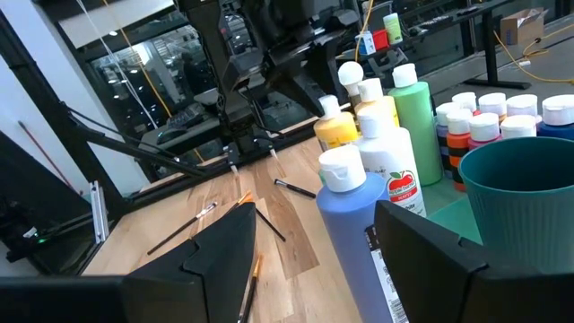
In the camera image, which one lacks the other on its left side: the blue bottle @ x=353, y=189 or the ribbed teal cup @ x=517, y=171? the blue bottle
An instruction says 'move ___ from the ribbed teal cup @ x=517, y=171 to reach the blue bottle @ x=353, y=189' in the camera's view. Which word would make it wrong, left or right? right
